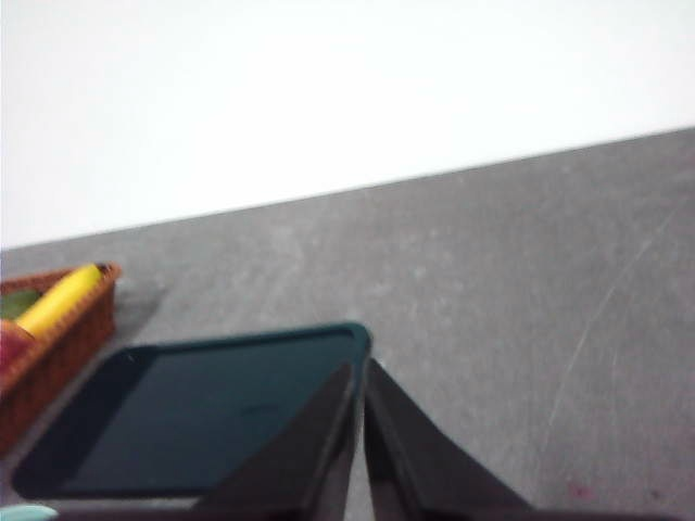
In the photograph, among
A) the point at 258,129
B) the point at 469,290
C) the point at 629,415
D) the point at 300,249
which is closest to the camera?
the point at 629,415

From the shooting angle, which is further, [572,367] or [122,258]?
[122,258]

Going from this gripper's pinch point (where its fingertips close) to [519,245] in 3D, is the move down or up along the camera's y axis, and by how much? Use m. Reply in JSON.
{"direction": "up", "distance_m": 0.043}

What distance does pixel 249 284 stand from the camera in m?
0.57

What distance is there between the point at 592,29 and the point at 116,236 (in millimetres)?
774

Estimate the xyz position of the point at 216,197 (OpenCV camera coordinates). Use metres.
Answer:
(-0.227, -0.101, 0.799)

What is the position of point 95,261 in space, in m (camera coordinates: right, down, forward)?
(-0.399, 0.003, 0.752)

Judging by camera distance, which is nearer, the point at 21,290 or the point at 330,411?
the point at 330,411

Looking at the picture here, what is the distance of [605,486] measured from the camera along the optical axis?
0.27m

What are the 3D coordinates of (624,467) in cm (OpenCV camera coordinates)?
(14.9, 11.6, 27.3)

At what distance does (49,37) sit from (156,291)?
42.3cm

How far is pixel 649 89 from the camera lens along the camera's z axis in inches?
25.23

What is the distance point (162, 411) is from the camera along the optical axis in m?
0.40

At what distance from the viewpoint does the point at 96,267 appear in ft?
1.74

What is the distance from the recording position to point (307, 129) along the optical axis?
724 mm

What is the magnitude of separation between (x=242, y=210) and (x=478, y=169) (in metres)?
0.38

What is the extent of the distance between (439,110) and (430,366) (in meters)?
0.43

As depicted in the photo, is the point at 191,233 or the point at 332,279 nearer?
the point at 332,279

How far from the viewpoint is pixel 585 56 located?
63.2 centimetres

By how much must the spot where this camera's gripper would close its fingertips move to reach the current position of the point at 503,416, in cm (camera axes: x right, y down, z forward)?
(9.6, 7.4, 20.0)

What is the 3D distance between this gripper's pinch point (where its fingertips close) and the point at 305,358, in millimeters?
303

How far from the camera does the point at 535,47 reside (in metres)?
0.63

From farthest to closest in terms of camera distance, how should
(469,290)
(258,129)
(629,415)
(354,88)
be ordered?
(258,129), (354,88), (469,290), (629,415)

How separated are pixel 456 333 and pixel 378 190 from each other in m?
0.37

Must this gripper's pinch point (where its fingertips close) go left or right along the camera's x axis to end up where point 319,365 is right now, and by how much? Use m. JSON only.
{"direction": "left", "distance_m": 0.031}

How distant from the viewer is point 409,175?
0.74 meters

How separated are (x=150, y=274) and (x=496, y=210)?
1.506 feet
